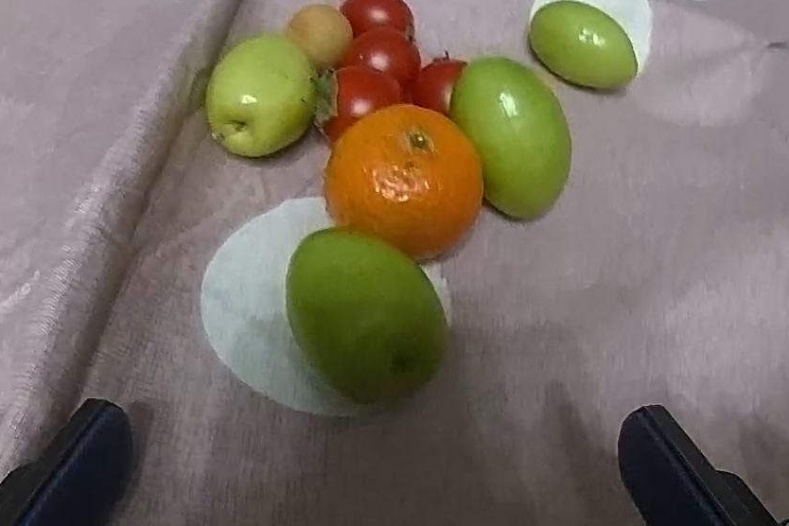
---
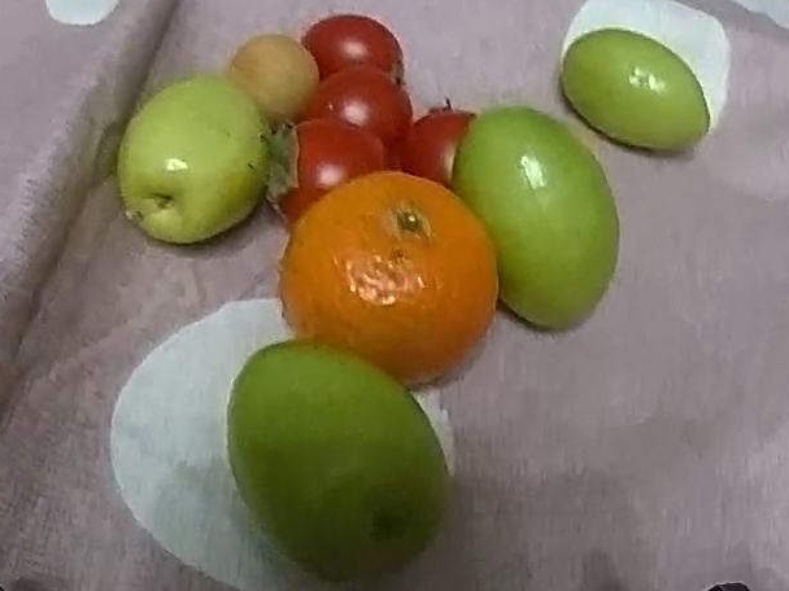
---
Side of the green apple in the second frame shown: left.
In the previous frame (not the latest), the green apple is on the left.
